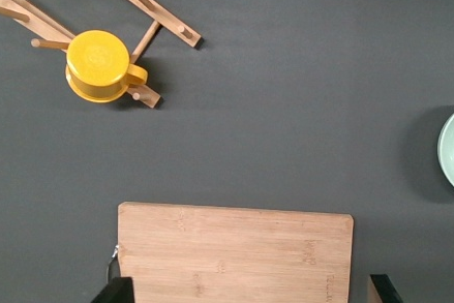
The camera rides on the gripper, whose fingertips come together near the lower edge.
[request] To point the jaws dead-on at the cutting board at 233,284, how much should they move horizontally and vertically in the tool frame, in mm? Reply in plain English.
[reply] Aligning the claw with the cutting board at 233,284 in the gripper's own frame takes 54 mm to the left and 163 mm down.
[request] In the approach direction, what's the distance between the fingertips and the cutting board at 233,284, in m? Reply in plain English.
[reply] Measured along the approach axis, the fingertips are short of the cutting board at 233,284 by 0.389 m.
